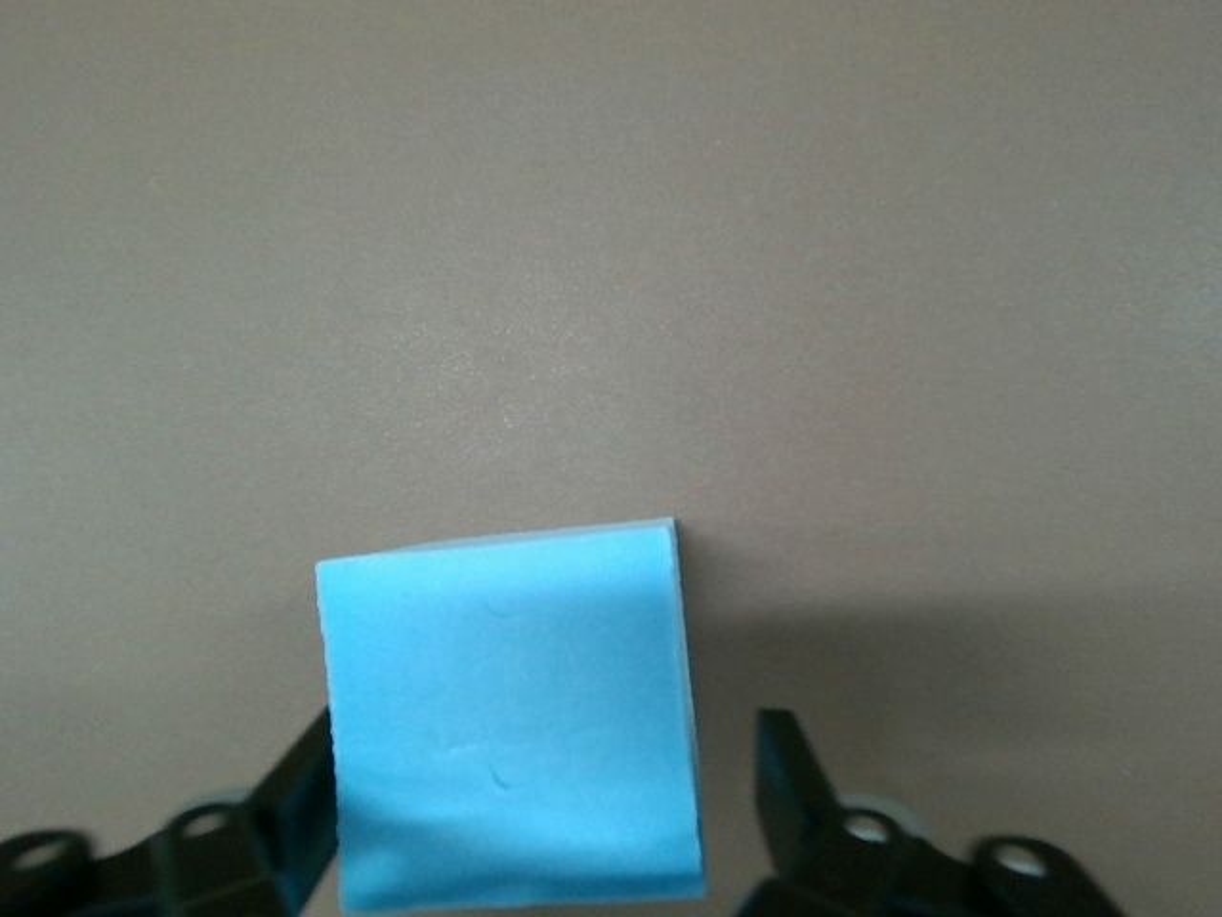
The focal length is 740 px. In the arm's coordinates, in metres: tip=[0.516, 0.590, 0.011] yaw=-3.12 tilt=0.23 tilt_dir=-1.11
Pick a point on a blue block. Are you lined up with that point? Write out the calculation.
Blue block: at (516, 725)
Spot straight below the gripper: (567, 730)
Offset right in the image: about -0.001 m
Offset up in the image: about 0.013 m
Image right, in the arm's axes = (cos(yaw), sin(yaw)) = (cos(-3.12), sin(-3.12)) = (-1.000, -0.022)
Image up, in the arm's axes = (-sin(yaw), cos(yaw)) = (0.022, -1.000)
Move = offset right * image right + offset up * image up = -0.001 * (-1.000, -0.022) + 0.013 * (0.022, -1.000) = (0.001, -0.013) m
Target = tip + move = (0.516, 0.590) + (0.001, -0.013) = (0.517, 0.577) m
Length of the move = sqrt(0.001^2 + (-0.013)^2) = 0.013 m
Lined up (within 0.02 m)? 0.013 < 0.02, so yes
